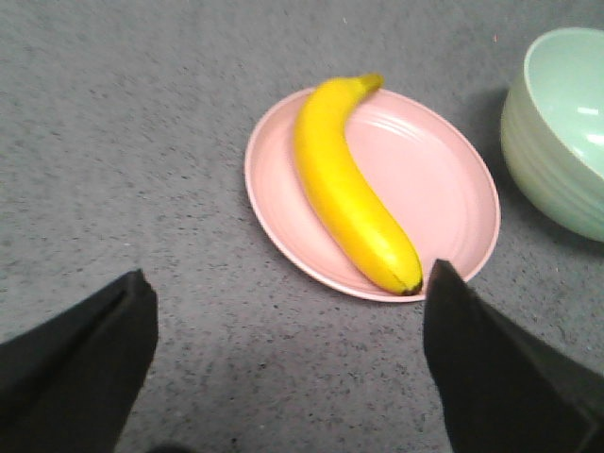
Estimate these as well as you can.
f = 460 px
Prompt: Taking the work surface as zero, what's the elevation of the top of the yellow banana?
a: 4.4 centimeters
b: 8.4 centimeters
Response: a

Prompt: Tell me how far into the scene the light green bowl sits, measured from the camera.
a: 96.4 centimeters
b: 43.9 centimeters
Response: b

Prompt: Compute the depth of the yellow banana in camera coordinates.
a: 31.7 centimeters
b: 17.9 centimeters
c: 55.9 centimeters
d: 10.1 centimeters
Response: a

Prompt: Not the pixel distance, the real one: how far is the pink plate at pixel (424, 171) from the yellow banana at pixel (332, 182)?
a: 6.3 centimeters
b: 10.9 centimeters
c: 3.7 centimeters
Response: b

